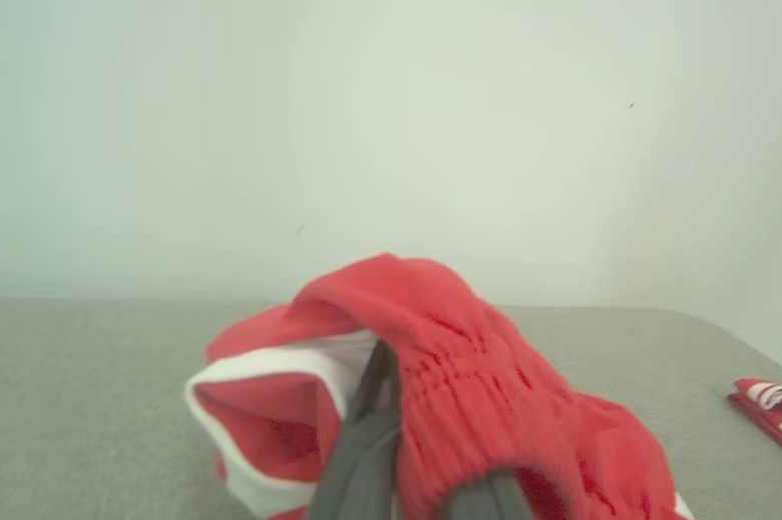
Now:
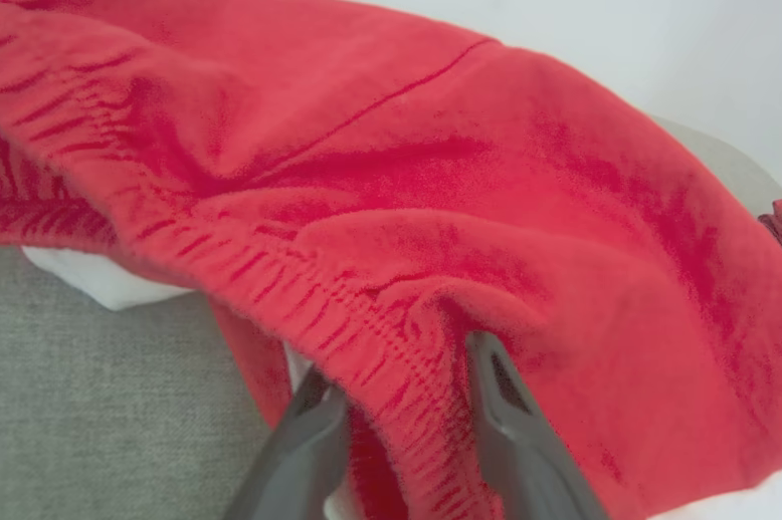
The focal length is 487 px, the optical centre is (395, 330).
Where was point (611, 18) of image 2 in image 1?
[548, 234]
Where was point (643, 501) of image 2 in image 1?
out of view
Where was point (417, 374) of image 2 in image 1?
out of view
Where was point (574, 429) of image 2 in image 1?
out of view
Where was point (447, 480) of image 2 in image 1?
out of view
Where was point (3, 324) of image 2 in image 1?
out of view
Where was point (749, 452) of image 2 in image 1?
out of view
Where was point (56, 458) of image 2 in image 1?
out of view
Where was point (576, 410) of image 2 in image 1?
out of view
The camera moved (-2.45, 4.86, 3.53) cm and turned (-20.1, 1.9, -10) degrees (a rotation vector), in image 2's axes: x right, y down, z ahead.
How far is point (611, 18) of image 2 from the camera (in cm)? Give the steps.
Same point in image 1: (548, 234)
Lens distortion: too large to triangulate
Depth by eye ≈ 54.9 cm
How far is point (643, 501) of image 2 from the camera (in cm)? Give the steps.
Same point in image 1: out of view, so can't triangulate
Depth by eye ≈ 15.9 cm
